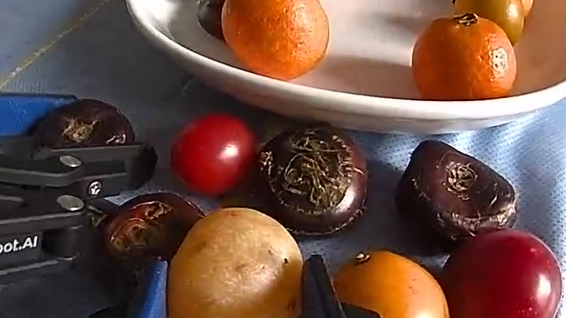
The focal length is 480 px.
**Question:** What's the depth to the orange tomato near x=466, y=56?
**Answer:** 16.7 centimeters

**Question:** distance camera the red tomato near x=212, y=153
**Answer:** 16.8 centimeters

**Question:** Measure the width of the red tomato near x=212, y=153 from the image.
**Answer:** 3.0 centimeters

